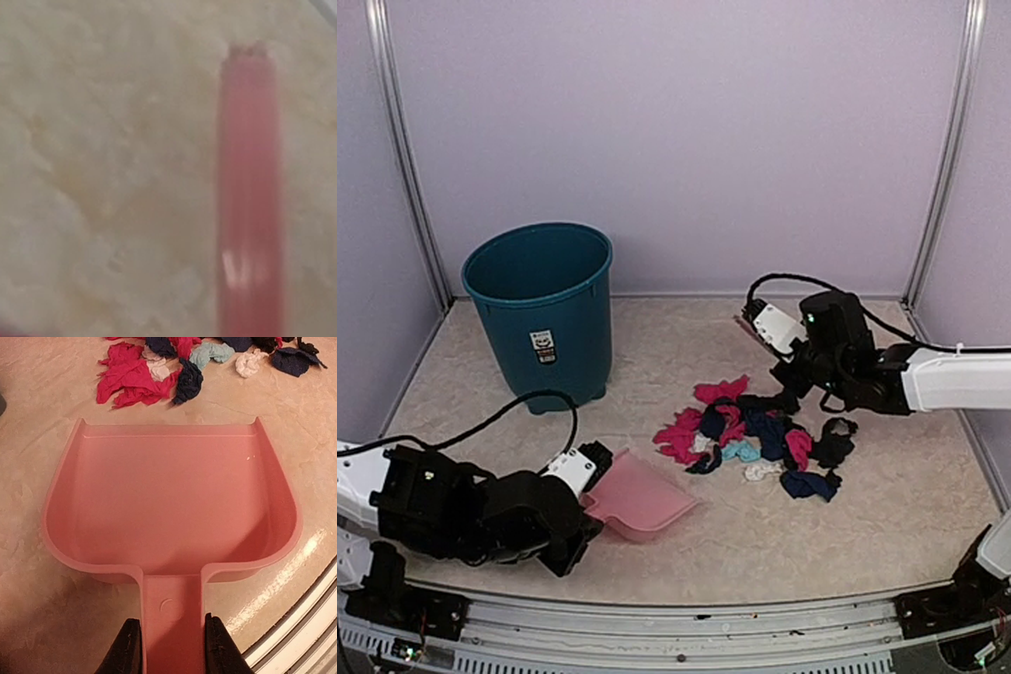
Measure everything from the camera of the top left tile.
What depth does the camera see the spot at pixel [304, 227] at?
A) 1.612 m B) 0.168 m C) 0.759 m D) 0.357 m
D) 0.357 m

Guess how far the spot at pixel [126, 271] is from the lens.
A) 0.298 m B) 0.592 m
A) 0.298 m

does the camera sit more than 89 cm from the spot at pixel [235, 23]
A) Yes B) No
B) No

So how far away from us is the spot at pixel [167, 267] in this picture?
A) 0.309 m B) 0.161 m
A) 0.309 m

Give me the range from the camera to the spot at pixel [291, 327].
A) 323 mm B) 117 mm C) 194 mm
A) 323 mm

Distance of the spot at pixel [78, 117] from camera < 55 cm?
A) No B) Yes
B) Yes

